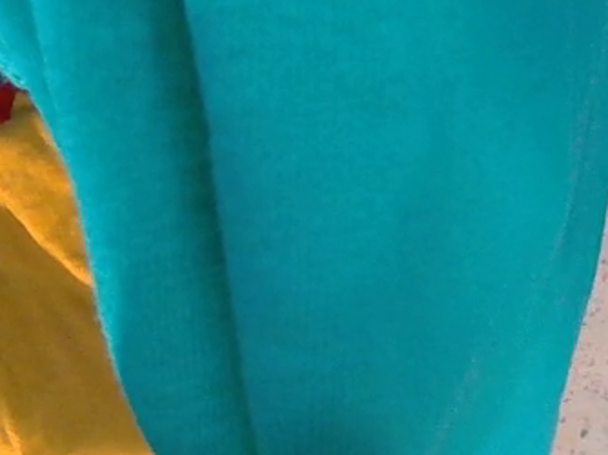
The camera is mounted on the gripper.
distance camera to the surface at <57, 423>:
11.9 inches
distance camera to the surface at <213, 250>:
2.6 inches
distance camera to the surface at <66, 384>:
12.1 inches
